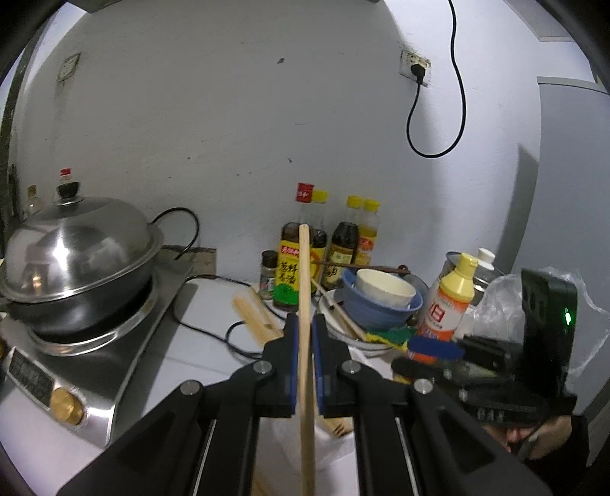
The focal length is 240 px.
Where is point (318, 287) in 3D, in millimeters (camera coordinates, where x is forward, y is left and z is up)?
(471, -32, -56)

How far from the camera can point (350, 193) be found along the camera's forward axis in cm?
53.6

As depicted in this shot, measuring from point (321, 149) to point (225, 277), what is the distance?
1.282 feet

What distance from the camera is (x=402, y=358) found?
0.557 ft

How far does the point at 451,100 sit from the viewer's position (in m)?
0.447

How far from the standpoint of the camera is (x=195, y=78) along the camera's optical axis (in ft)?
1.206

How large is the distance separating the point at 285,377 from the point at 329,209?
1.643 feet

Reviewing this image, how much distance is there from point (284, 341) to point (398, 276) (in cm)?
51.4

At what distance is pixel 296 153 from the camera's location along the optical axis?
484 mm

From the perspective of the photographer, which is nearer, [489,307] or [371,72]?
[489,307]

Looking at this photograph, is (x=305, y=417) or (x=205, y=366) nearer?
(x=305, y=417)

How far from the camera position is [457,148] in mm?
509

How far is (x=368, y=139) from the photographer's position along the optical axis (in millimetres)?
484

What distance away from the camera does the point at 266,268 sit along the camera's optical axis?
1.619 ft

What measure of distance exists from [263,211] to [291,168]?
0.117m

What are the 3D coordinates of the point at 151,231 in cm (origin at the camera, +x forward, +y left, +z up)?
(34.1, 25.9, 4.9)

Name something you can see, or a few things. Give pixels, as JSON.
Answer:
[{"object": "lidded wok", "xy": [76, 260]}, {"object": "induction cooker", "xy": [88, 359]}]

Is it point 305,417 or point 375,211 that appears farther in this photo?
point 375,211
